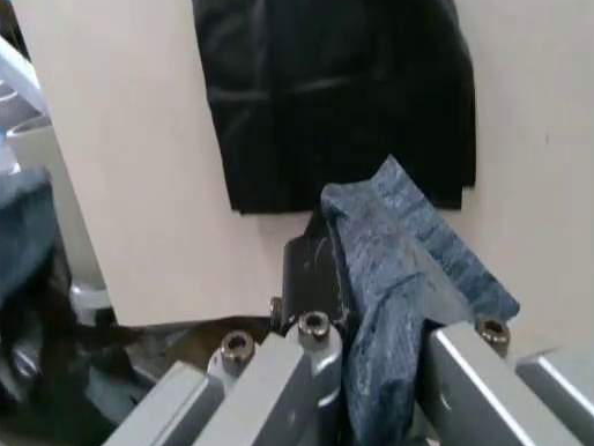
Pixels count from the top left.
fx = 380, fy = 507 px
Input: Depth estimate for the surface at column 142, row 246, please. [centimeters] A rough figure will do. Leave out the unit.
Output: 70
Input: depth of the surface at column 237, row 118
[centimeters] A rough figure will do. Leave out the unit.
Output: 48
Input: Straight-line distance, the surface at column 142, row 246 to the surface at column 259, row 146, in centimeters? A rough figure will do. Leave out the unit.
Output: 35
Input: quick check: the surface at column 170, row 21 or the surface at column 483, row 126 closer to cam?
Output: surface at column 483, row 126
